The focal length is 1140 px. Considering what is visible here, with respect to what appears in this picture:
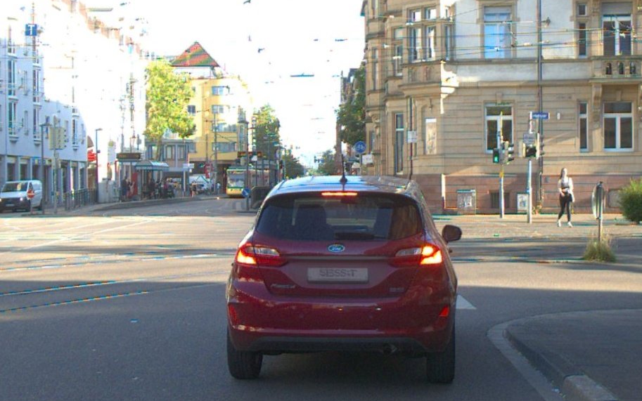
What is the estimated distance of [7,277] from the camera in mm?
17903

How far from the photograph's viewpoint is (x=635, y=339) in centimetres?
983

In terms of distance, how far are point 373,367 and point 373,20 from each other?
5692cm

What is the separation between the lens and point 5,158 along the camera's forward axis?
77.1 meters

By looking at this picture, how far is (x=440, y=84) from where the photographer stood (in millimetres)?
48758

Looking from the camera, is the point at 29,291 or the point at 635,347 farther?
the point at 29,291

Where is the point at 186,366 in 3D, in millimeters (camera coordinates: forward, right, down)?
(9087, -1068, 1261)

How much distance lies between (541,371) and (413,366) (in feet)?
3.27

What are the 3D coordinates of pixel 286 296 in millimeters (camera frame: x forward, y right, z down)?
(7763, -235, 619)

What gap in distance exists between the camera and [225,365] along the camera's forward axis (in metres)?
9.20

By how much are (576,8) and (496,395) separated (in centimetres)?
4293

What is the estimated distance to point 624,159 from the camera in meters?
48.4

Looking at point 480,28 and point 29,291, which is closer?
point 29,291

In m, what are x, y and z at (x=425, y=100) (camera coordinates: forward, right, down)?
(49.98, 4.64, -4.25)

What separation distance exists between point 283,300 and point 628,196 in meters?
33.5

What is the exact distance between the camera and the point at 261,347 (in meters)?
7.86

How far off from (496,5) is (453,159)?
6.65 metres

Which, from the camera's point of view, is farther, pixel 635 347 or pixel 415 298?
pixel 635 347

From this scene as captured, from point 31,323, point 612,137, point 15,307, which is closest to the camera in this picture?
point 31,323

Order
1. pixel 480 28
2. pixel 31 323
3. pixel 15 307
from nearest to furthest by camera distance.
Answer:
pixel 31 323, pixel 15 307, pixel 480 28

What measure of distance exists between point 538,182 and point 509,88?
4091 millimetres

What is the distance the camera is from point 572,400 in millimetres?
7747

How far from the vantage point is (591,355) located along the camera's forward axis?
28.9ft
